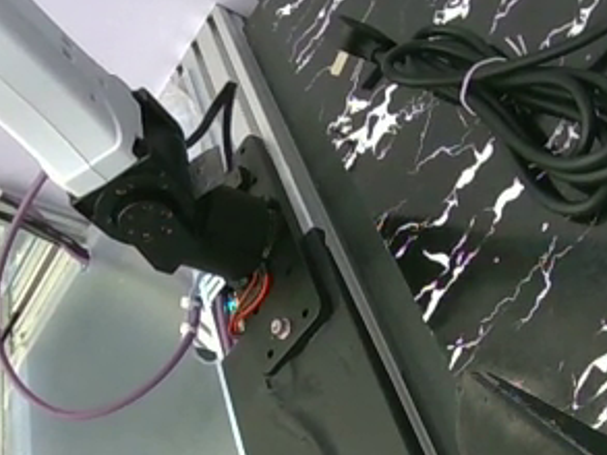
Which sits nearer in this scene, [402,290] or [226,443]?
[402,290]

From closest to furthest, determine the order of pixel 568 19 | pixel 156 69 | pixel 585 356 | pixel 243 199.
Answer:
1. pixel 585 356
2. pixel 568 19
3. pixel 243 199
4. pixel 156 69

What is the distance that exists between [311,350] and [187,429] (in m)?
0.149

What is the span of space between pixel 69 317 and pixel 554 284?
0.612 m

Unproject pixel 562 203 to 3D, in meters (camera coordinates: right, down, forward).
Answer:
(0.117, -0.010, 0.384)

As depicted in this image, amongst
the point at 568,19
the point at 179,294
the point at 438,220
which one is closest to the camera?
the point at 568,19

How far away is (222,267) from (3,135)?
1.228ft

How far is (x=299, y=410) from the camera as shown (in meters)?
0.495

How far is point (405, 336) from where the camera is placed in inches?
17.91

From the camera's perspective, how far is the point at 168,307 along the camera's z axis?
0.680 metres

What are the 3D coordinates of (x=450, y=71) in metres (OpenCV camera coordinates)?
(0.078, -0.083, 0.452)

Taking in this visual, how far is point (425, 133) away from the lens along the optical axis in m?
0.488

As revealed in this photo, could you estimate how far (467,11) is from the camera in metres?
0.494

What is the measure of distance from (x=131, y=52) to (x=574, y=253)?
55.3 centimetres

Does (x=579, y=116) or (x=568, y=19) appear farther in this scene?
(x=568, y=19)

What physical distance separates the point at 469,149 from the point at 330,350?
142mm

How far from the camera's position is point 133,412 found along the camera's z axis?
2.215ft

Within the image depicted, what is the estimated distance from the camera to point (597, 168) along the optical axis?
367 millimetres

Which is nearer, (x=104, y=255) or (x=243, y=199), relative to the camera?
(x=243, y=199)

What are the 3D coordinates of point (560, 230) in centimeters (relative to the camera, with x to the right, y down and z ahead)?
(11.9, 0.2, 39.0)

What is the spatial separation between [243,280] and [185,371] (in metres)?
0.108

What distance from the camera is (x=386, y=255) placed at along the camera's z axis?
485 mm

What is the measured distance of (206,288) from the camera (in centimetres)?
63.2
